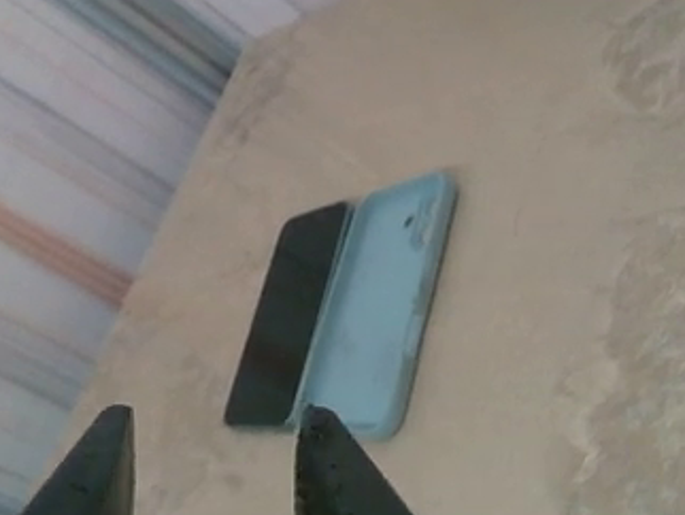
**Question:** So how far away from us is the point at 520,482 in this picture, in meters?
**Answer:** about 0.356 meters

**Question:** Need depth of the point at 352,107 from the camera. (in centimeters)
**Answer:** about 60.9 centimeters

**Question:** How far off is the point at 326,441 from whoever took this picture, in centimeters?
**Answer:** about 8.5 centimeters

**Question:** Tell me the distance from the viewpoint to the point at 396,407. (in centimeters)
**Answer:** about 42.1 centimeters

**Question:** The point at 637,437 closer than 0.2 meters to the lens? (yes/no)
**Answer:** no

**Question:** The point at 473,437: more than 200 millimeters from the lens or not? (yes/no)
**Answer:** yes

